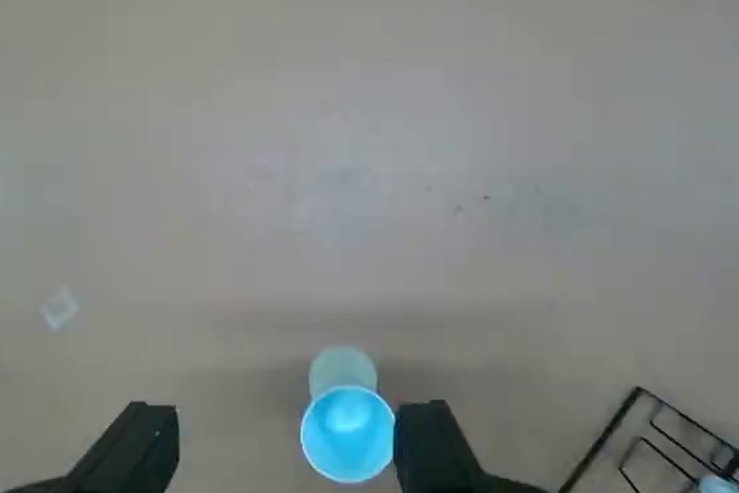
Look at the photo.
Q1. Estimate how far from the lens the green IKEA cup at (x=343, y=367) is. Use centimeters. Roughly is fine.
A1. The green IKEA cup at (x=343, y=367) sits about 50cm away.

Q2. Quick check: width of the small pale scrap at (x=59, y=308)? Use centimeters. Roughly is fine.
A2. Approximately 5cm.

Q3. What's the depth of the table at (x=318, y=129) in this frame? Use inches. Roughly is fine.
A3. 22in from the camera.

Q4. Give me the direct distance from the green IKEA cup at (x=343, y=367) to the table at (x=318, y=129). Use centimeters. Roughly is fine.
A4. Close to 25cm.

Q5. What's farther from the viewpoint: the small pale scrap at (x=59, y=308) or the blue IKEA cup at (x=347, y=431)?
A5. The small pale scrap is further.

